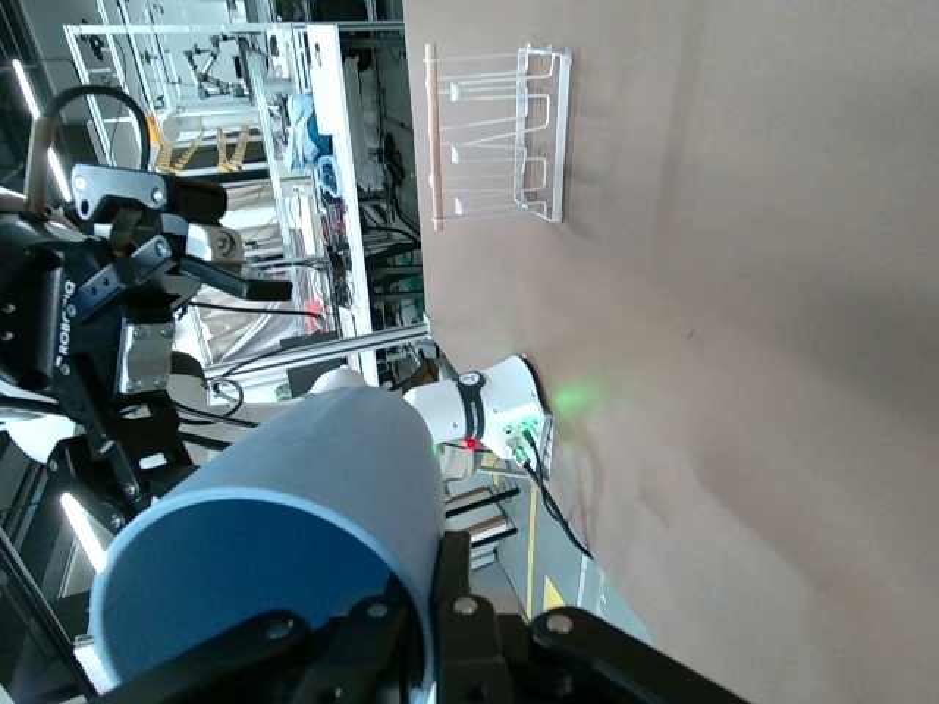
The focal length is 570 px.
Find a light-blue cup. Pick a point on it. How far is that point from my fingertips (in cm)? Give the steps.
Where the fingertips would meet: at (435, 560), depth ≈ 16.4 cm
Light-blue cup: at (320, 506), depth ≈ 11.8 cm
Forward = object depth − fingertip depth = 11.8 − 16.4 = -4.6 cm
Right of the fingertips ≈ -2.1 cm
Down from the fingertips ≈ -2.8 cm
Total distance = √(forward² + right² + down²) = √((-4.6)² + (-2.1)² + (-2.8)²) = 5.8 cm
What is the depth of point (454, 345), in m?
1.57
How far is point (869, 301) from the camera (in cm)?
45.1
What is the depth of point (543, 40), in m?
0.82
